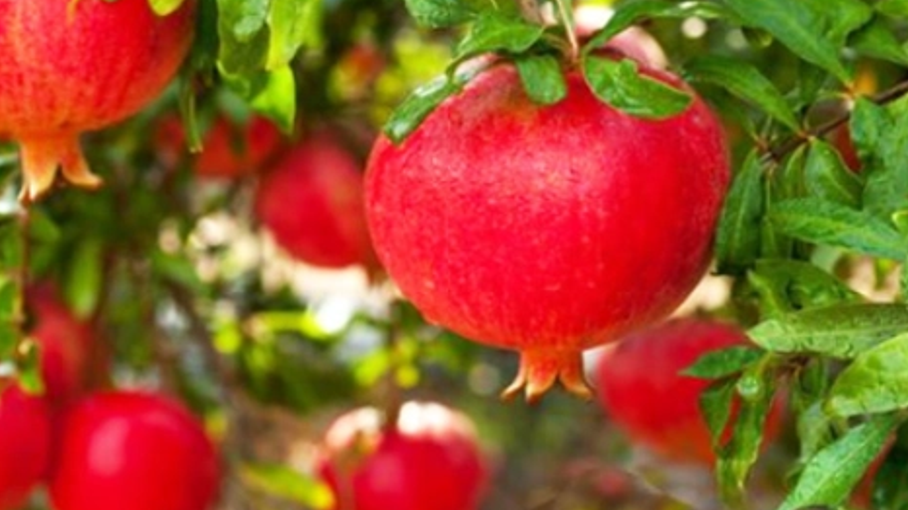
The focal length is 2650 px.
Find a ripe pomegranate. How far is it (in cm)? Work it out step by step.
Pixel: (548, 217)
Edges: (369, 224), (719, 209)
Size in the image = sqrt((719 - 369)^2 + (224 - 209)^2) = 350 px
Actual size ≈ 8.8 cm
Depth = focal length * actual size / size in the image = 2650 * 8.8 / 350 = 66.6 cm
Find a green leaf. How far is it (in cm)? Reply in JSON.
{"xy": [836, 329], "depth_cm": 63.2}
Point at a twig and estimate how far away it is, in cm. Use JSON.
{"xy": [838, 121], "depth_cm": 69.5}
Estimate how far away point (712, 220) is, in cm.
68.8
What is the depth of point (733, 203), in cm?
68.5
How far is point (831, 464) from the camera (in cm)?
64.8
